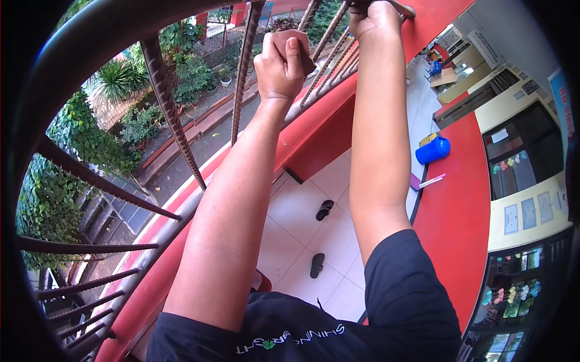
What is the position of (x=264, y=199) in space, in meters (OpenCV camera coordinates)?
(-0.041, 0.025, 0.230)

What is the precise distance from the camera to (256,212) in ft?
0.698

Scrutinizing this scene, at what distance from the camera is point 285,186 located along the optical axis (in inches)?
75.58

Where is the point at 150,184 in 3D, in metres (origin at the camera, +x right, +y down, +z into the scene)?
(-4.568, 0.143, 4.500)

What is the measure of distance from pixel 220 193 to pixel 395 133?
0.218 m

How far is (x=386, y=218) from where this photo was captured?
229 mm

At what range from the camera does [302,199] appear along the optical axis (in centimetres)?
189.9

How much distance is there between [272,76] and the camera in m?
0.253

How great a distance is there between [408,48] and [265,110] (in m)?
0.933

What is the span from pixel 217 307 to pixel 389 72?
309 millimetres

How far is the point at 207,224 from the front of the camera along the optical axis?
0.175m

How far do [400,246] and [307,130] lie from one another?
22.31 inches

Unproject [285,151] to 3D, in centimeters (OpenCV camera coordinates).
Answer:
(-3.8, -9.4, 62.7)

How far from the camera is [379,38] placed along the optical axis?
0.159m

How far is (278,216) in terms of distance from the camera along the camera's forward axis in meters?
1.837

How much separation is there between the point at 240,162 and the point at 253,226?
78 mm

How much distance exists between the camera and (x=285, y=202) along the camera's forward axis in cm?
188.5

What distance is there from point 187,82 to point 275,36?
5.486 meters
